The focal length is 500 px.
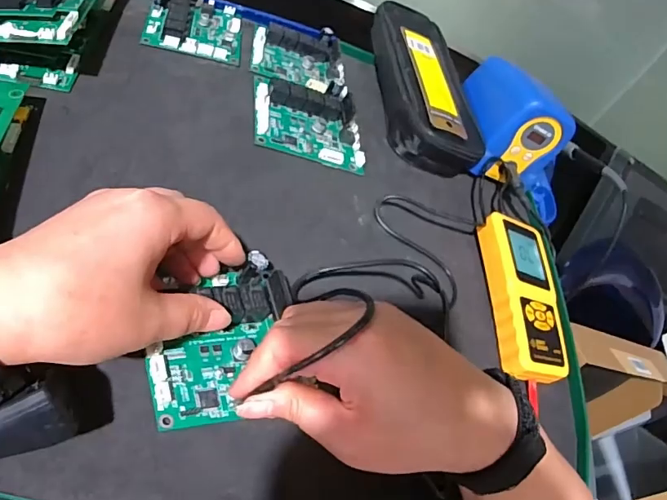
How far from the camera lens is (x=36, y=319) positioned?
5.93 inches

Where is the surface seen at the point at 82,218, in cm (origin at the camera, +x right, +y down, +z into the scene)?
(-9.5, -1.4, 17.6)

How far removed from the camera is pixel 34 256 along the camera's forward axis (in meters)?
0.16

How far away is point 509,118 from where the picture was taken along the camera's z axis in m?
0.45

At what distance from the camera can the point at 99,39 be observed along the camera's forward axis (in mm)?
366

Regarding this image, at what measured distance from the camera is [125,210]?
18.7 centimetres

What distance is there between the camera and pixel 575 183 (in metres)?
1.05

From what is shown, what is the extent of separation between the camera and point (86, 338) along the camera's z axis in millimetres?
166

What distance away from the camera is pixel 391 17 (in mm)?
519

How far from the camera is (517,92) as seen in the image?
451 mm

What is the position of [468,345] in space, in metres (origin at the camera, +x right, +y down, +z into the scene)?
(0.105, 0.069, 0.369)

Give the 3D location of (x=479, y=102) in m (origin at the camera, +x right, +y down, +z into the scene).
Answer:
(0.154, -0.152, 0.485)
